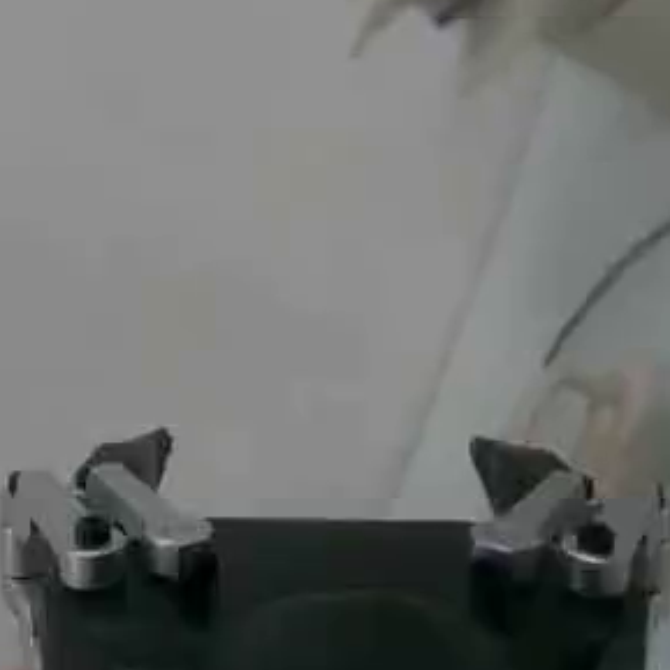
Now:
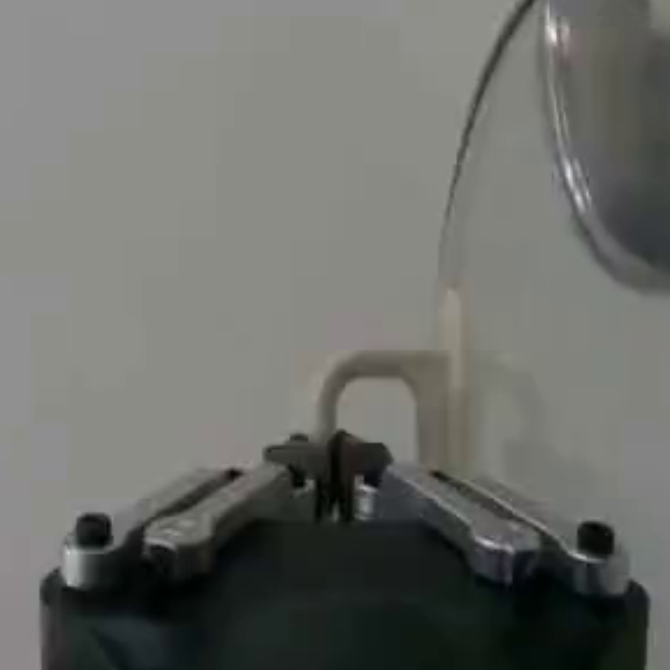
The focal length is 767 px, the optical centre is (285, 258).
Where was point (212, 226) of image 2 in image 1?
out of view
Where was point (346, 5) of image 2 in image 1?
out of view
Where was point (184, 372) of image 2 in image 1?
[33, 21]
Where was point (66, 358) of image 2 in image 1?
out of view
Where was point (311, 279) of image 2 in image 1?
out of view
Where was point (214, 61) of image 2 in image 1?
out of view
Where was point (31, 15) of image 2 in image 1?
out of view
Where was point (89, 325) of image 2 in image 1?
out of view
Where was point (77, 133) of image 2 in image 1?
out of view
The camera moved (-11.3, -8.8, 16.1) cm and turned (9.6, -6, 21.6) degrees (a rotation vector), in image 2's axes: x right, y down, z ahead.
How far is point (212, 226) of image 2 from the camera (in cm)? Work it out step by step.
Same point in image 1: out of view, so can't triangulate
Estimated depth ~ 53.1 cm
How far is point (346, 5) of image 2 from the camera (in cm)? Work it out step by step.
Same point in image 1: out of view, so can't triangulate
Estimated depth ~ 55.3 cm
